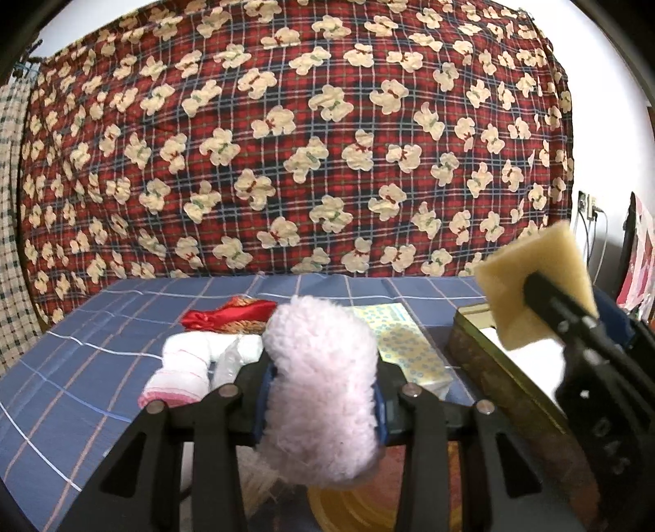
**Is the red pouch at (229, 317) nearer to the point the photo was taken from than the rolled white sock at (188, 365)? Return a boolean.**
False

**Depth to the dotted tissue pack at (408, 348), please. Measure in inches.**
Maybe 7.7 in.

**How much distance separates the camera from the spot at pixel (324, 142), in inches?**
Approximately 15.1 in.

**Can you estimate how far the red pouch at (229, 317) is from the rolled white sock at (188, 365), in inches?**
Just about 3.1 in.

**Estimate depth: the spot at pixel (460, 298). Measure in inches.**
16.3 in.

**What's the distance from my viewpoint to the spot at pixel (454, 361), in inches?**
Around 9.8 in.

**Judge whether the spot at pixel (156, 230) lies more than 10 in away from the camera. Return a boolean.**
True

